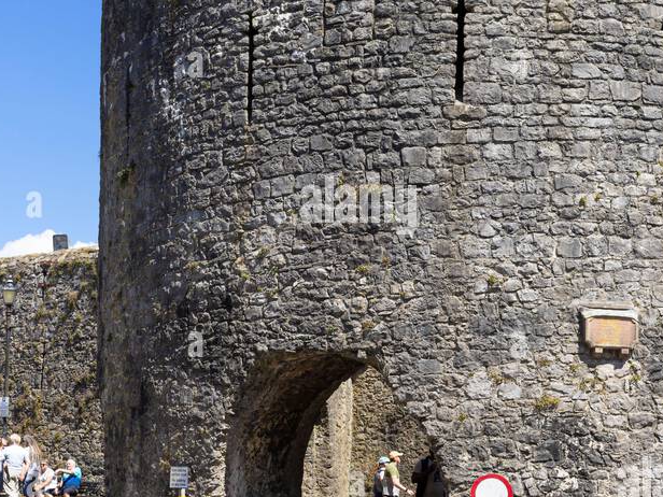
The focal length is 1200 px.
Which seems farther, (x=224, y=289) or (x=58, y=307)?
(x=58, y=307)

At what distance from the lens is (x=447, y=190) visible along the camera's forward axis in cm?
1287

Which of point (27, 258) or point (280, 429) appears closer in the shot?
point (280, 429)

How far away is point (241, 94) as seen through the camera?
46.3ft

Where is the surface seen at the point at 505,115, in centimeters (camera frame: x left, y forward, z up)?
(-187, 1290, 143)

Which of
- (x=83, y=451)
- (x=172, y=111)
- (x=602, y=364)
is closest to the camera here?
(x=602, y=364)

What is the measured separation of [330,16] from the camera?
534 inches

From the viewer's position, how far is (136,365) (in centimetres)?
1537

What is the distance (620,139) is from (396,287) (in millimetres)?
2908

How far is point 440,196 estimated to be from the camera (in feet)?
42.3

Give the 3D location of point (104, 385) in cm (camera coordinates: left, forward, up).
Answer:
(320, 1703, -194)

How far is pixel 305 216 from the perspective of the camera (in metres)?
13.4

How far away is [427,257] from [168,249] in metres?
3.66

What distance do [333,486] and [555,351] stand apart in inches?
390

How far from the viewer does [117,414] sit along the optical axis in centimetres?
1606

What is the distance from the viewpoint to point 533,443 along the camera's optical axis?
1237 cm

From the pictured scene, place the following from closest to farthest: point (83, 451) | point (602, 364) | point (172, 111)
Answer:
point (602, 364) < point (172, 111) < point (83, 451)

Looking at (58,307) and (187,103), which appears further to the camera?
(58,307)

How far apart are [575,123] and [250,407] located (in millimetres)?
4926

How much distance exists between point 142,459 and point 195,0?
18.7ft

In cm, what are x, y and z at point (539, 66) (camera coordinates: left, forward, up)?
(-226, 1299, 198)

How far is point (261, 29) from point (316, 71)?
3.22 ft

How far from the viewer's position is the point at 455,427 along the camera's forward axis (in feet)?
41.0
